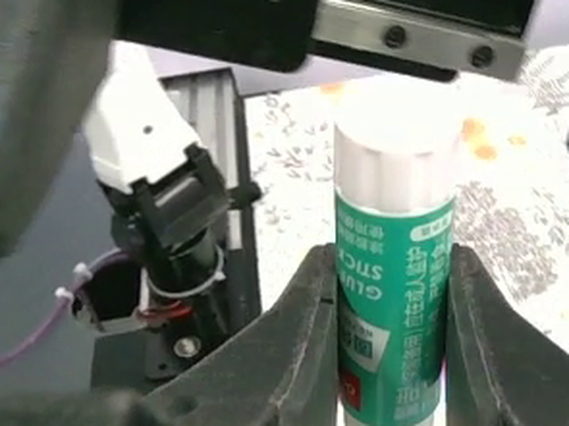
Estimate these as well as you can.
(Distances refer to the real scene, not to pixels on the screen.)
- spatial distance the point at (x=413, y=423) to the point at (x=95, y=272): 60.5cm
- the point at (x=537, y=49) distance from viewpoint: 89.1cm
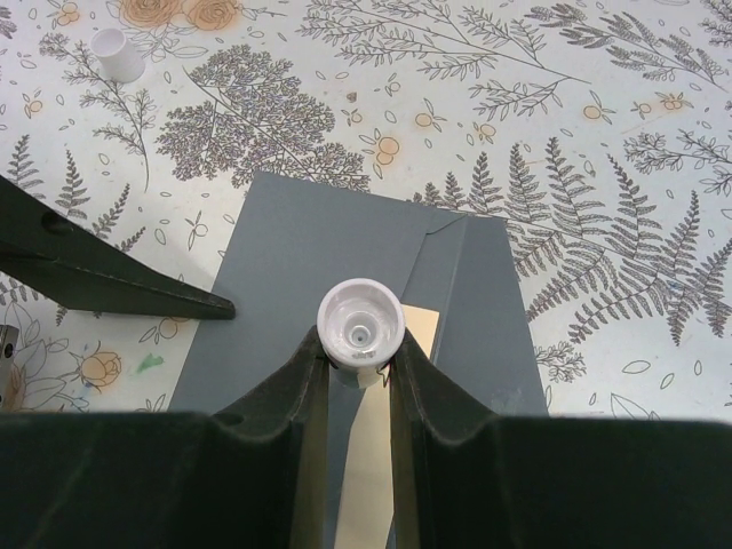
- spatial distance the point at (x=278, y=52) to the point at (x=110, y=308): 16.7cm
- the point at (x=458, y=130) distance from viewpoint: 23.4cm
